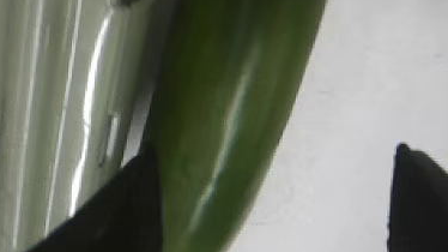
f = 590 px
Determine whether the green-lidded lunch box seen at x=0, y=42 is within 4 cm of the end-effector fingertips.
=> No
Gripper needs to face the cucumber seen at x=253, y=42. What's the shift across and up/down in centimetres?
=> The end effector points straight at the cucumber seen at x=253, y=42 after shifting 0.5 cm to the left and 1.3 cm up.
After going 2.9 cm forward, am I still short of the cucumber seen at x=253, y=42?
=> Yes
